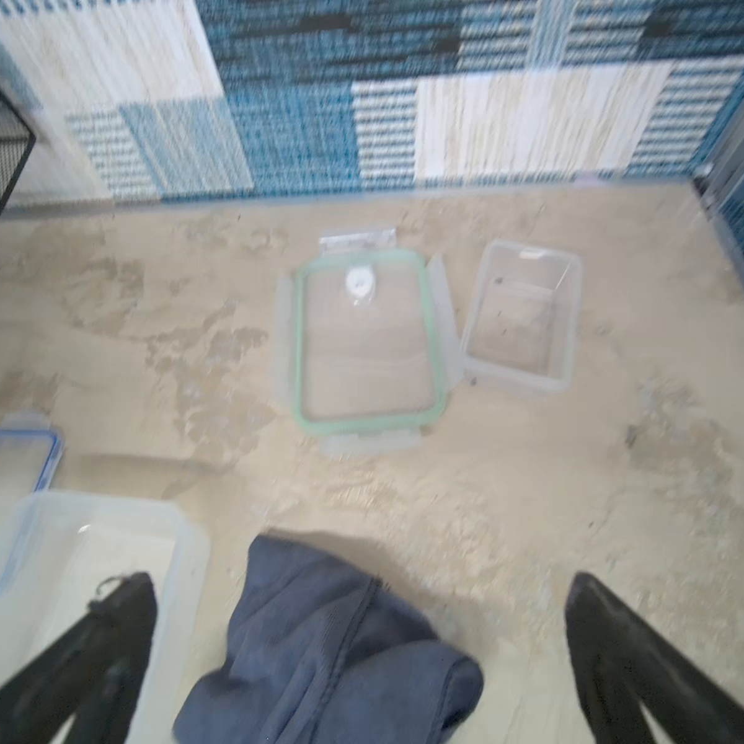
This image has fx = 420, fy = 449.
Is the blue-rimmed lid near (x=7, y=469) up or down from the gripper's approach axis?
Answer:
down
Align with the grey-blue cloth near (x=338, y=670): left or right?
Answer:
left
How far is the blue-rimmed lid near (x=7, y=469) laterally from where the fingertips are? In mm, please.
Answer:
left 336 millimetres
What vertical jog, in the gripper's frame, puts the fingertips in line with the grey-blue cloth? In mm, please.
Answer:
down 170 millimetres
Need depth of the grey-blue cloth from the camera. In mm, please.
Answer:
246 millimetres
